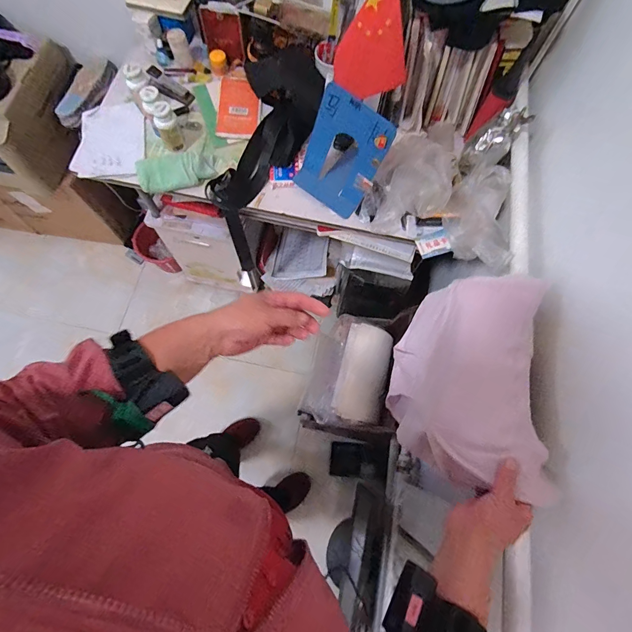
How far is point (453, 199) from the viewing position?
2.690 ft

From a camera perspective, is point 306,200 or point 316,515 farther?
point 316,515

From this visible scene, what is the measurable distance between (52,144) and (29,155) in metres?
0.086

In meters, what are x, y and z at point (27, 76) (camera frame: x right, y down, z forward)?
(-0.823, -0.682, 1.035)

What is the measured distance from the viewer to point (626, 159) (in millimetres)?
692

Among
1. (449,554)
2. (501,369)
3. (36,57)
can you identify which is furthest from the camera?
(36,57)

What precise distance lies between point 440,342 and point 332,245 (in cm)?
77.3

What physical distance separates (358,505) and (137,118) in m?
1.282

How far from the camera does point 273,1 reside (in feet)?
2.829

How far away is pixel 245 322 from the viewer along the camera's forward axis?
1.405 feet

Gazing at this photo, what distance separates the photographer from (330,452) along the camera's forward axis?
133.2 centimetres

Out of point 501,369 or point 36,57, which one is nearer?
point 501,369

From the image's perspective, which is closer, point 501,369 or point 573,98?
point 501,369

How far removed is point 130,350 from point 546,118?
3.077ft

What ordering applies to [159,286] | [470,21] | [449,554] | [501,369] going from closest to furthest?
[449,554]
[501,369]
[470,21]
[159,286]

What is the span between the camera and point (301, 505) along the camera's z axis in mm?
1281

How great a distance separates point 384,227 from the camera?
0.798 metres

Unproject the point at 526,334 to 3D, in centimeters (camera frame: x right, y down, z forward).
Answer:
(33.7, 2.9, 58.1)

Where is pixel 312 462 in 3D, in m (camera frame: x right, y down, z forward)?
(-0.011, 0.537, 1.336)

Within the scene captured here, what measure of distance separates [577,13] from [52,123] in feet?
4.657

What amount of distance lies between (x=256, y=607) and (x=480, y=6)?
0.932m

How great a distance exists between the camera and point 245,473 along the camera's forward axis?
4.239ft

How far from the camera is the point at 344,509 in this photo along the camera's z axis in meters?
1.313
